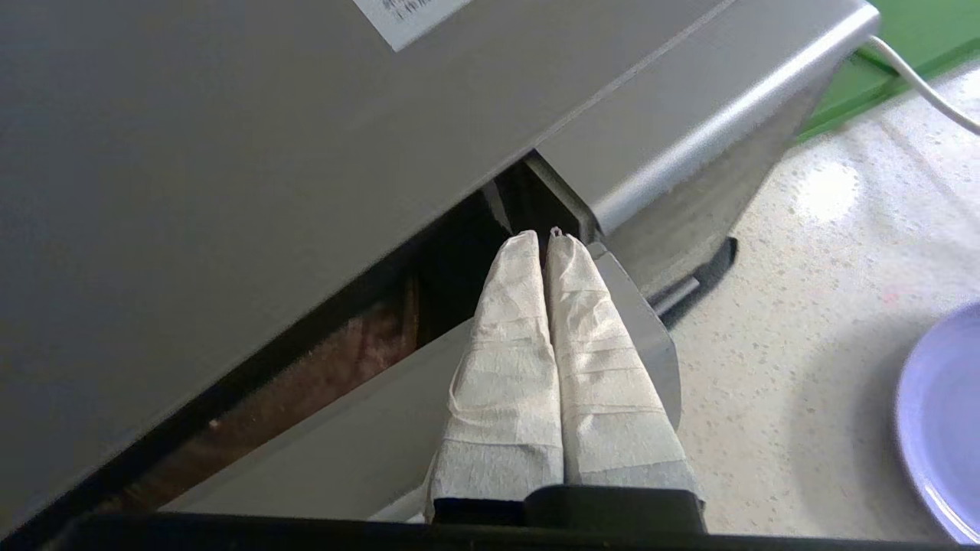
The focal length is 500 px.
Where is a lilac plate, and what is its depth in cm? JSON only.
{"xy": [937, 408], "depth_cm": 34.1}
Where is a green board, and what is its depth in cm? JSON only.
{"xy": [930, 27], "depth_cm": 38.8}
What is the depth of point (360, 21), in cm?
16.3
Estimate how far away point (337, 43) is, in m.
0.163
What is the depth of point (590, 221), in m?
0.133
